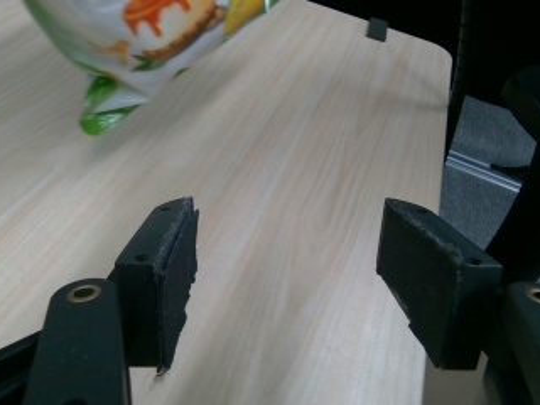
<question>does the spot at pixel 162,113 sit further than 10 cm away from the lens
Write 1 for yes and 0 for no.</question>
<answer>1</answer>
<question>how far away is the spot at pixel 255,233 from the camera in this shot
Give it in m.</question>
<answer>0.211 m</answer>
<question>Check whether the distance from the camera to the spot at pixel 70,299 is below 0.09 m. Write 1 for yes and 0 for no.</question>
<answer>1</answer>
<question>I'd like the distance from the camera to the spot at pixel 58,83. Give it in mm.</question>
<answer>259 mm</answer>
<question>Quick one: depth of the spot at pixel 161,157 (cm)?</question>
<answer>23.4 cm</answer>
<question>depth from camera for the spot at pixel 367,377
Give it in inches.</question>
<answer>6.8 in</answer>
